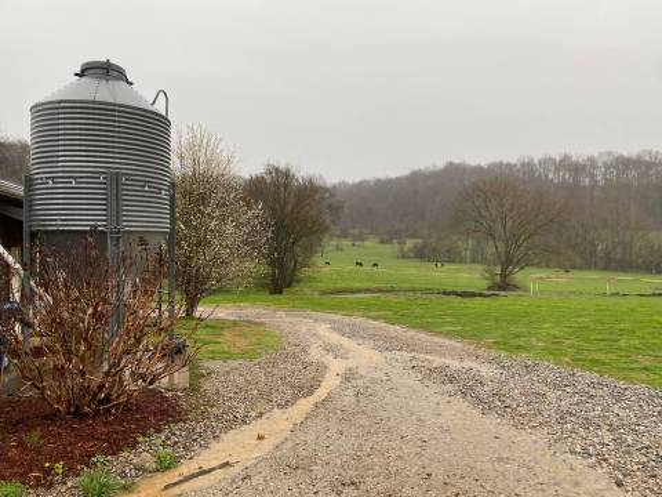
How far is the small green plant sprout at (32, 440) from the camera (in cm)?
743.0
